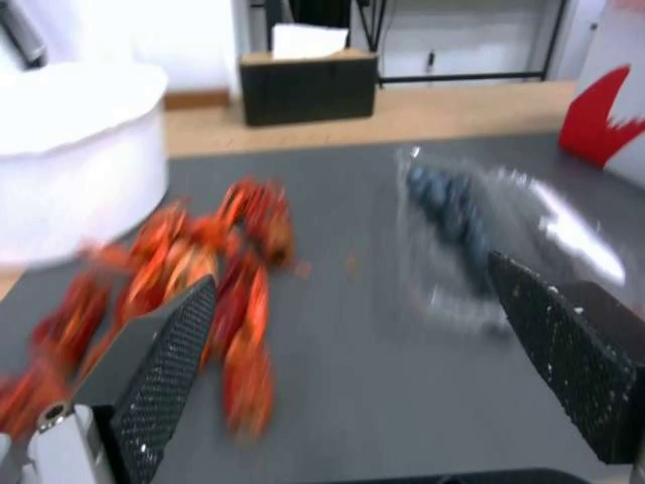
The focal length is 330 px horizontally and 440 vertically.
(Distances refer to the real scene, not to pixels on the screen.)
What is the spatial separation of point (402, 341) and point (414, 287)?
5.2 cm

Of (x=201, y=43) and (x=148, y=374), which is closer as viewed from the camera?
(x=148, y=374)

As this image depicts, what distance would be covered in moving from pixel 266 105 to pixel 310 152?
0.116 metres

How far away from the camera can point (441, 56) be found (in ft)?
9.125

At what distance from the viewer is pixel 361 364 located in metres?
0.230

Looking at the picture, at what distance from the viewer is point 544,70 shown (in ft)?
9.325

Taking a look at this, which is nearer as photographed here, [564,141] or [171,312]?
[171,312]

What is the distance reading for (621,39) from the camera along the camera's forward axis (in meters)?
0.380

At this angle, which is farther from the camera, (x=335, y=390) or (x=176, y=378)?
(x=335, y=390)

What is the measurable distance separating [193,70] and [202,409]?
54.9cm

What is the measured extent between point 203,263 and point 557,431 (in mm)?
255

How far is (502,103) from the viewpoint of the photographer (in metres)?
0.636

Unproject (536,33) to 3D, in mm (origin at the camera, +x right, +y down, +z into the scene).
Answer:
(1868, -1389, 2797)

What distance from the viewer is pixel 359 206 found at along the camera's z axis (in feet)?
1.225

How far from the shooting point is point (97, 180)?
0.936ft

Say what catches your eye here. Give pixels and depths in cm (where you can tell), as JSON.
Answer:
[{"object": "container", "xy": [457, 212], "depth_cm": 32.0}, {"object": "lid", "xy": [571, 228]}]

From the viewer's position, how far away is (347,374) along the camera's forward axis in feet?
0.738

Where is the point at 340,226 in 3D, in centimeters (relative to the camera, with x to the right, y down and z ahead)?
(2.1, -1.6, 34.4)
